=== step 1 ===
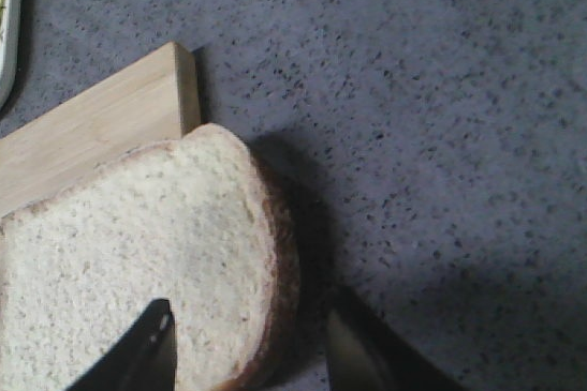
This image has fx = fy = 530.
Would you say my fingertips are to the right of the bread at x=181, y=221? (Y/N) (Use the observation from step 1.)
Y
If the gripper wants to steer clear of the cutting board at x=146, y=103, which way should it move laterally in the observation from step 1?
Right
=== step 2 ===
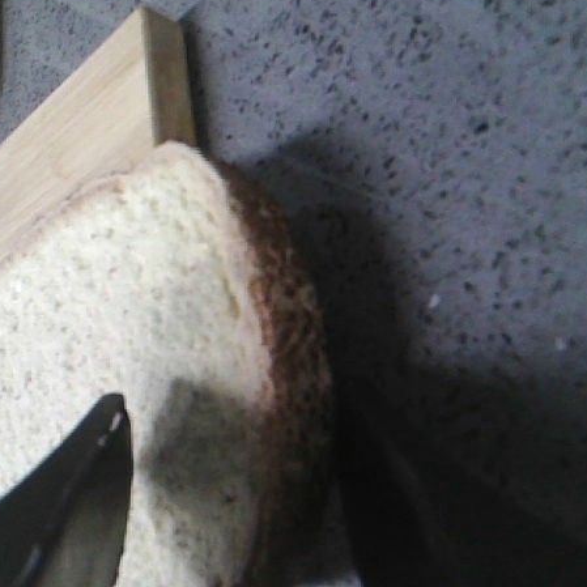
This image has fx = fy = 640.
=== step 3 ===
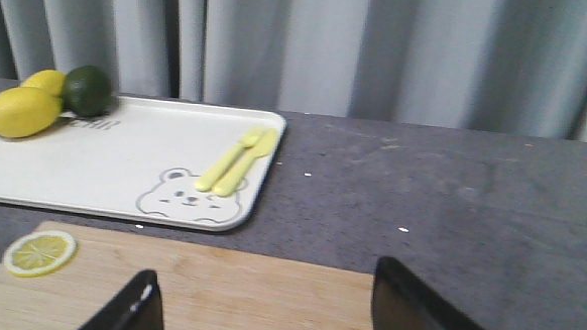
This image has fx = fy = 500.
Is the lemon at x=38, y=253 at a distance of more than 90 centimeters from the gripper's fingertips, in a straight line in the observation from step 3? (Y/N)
N
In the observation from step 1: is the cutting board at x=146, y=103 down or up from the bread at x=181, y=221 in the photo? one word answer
Up
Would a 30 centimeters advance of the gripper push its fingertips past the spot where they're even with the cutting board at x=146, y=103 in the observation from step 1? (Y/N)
Y
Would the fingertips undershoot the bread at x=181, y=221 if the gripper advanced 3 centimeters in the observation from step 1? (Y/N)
Y
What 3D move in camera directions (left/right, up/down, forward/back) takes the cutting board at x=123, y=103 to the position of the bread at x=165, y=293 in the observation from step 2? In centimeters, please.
1.8 centimeters right; 5.4 centimeters down; 6.0 centimeters back
